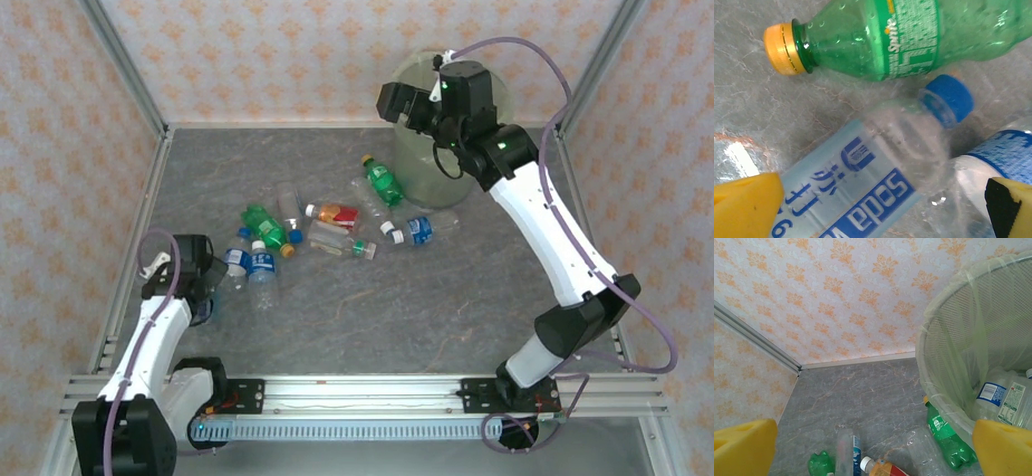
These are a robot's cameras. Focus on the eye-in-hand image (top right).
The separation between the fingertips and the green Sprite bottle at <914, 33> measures 7.7 centimeters.
